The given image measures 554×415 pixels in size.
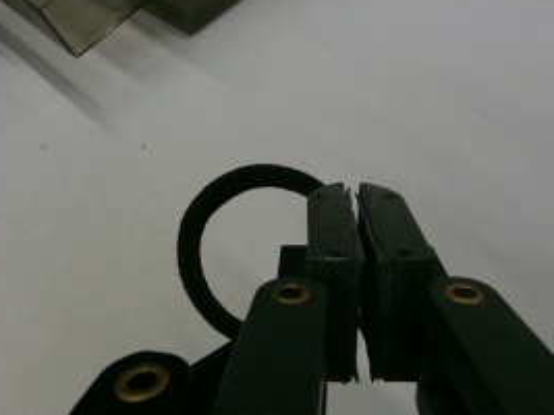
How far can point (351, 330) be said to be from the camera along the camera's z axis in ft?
0.251

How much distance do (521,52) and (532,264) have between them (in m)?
0.132

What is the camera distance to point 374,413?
0.165 meters

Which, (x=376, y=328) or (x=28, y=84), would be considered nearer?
(x=376, y=328)

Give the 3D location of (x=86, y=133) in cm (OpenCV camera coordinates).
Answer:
(-10.8, -4.2, 26.5)

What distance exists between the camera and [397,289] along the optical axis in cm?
7.4

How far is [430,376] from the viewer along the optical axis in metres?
0.072

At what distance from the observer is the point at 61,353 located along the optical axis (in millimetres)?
198

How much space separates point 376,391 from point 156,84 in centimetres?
21.2

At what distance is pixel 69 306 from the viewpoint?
21.0cm

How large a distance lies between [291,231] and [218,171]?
53 millimetres

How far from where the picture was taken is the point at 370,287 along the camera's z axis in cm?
8.2

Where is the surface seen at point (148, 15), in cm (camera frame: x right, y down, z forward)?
(-8.9, -13.5, 31.8)

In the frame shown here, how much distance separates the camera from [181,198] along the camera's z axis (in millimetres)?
230

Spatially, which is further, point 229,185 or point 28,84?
point 28,84

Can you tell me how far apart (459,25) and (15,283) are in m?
0.278

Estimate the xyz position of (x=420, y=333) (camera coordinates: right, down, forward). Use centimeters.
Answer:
(2.4, 2.1, 7.4)

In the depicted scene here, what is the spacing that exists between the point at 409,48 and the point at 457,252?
0.435 ft

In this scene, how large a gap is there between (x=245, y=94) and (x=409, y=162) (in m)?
0.103

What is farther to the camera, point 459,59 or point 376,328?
point 459,59

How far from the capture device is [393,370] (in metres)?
0.077

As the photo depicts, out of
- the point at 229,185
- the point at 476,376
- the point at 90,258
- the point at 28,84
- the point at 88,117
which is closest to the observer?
the point at 476,376

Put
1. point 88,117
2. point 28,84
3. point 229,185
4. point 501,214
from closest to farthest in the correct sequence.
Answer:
point 229,185 < point 501,214 < point 88,117 < point 28,84
